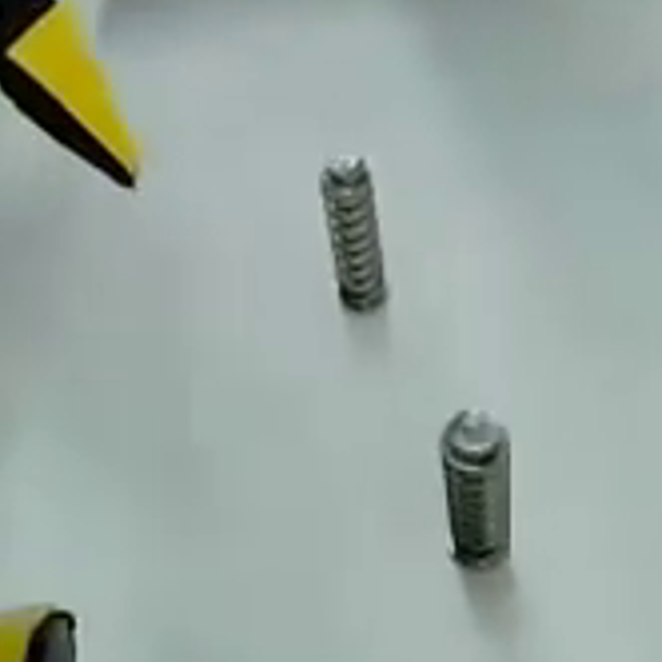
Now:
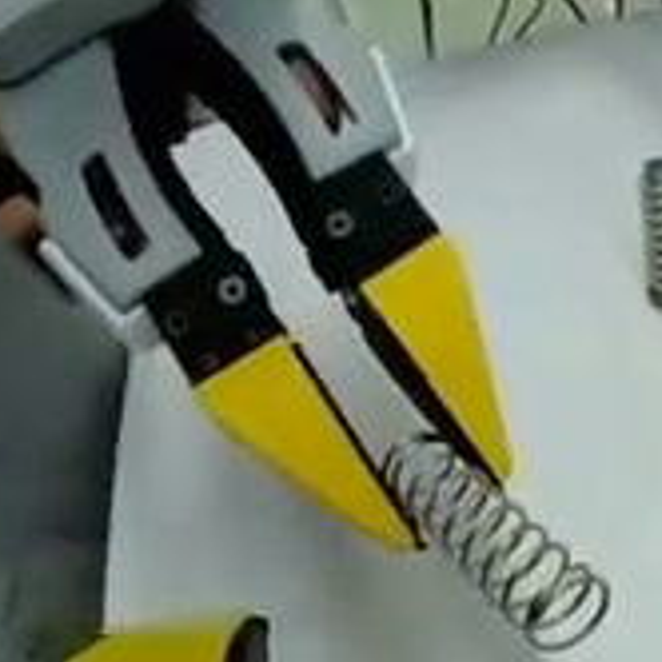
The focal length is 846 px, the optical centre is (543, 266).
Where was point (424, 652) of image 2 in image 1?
out of view
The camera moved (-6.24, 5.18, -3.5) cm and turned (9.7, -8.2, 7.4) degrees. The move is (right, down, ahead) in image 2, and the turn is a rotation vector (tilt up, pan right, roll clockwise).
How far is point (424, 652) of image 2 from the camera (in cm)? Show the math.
In image 1: out of view, so can't triangulate
Depth by eye ≈ 21.1 cm
